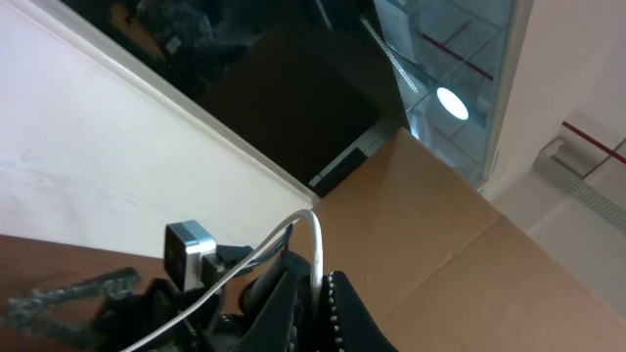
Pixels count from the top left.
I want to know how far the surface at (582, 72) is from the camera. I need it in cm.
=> The camera is 173.4 cm from the surface at (582, 72).
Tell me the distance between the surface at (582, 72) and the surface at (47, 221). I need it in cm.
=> It's about 237.1 cm.
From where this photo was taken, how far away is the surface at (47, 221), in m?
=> I'd say 0.572 m.
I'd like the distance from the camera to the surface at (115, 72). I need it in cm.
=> About 47.2 cm from the camera.
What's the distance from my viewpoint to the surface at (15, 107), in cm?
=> I'd say 42.7 cm.
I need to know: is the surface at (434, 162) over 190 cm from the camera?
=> no
